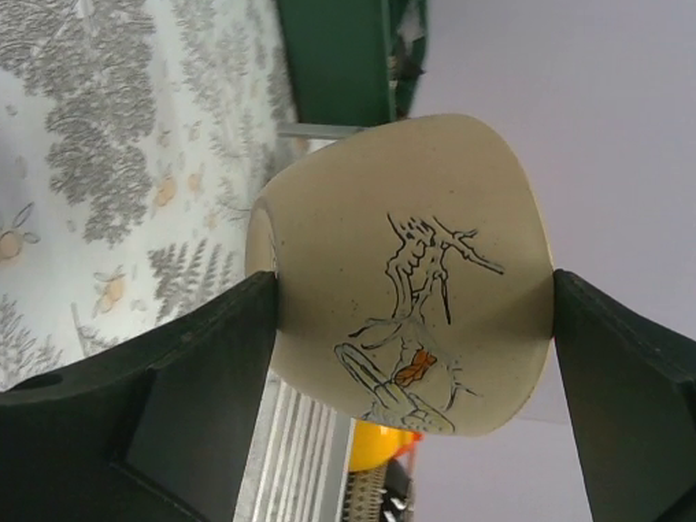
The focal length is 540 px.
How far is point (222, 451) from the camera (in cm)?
10.4
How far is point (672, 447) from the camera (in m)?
0.077
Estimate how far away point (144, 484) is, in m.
0.075
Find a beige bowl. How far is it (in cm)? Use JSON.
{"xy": [402, 240], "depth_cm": 13.9}
